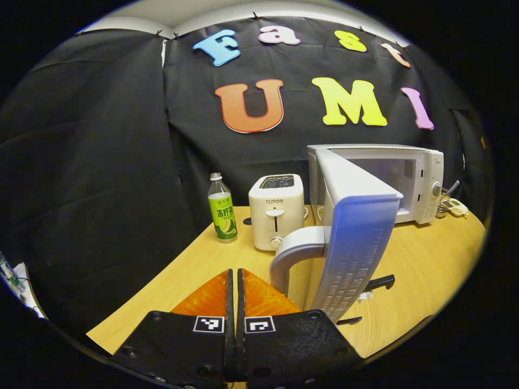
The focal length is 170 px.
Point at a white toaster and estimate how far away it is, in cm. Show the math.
Location: (277, 193)
Opposite edges: (251, 215), (304, 209)
Apparent size = sqrt((304 - 251)^2 + (215 - 209)^2) = 53 px
Physical size: about 11.1 cm
Depth = focal length * physical size / apparent size = 170 * 11.1 / 53 = 35.6 cm
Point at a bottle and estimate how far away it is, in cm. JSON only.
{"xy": [219, 192], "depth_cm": 41.1}
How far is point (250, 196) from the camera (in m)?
0.36
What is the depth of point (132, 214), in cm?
58.9
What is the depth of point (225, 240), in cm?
43.6
